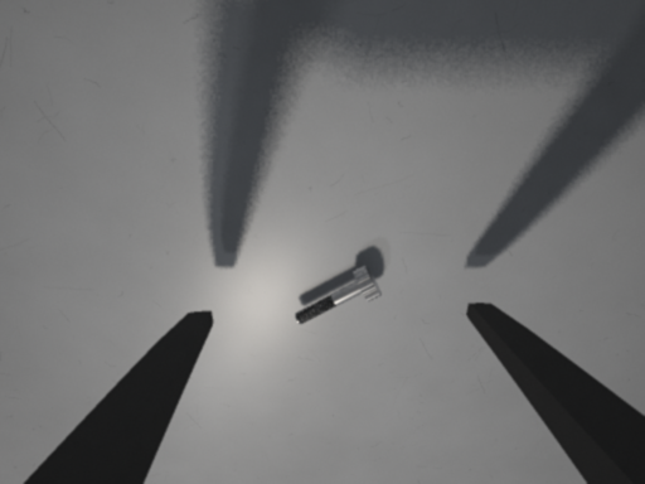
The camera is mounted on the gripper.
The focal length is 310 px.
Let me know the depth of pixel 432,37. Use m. about 0.102 m
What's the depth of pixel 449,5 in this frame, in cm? about 9.9 cm
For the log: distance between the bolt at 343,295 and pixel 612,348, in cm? about 14.3 cm
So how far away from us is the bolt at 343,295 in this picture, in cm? about 13.0 cm
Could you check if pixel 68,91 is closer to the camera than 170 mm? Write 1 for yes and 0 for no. 1
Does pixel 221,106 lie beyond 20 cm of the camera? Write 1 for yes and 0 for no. 0
